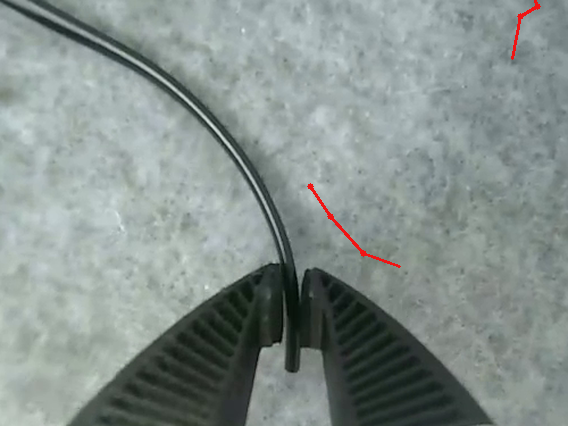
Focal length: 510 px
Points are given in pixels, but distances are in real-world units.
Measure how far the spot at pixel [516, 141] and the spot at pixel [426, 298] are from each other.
47 mm
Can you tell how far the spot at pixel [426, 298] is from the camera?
132 mm
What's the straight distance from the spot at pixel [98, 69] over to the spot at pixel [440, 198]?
87 mm
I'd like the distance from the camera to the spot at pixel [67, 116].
121 mm
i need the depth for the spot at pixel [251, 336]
106 mm
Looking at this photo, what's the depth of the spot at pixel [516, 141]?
127 mm
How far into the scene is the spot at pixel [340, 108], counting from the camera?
123 mm
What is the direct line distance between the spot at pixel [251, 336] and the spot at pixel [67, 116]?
65 mm
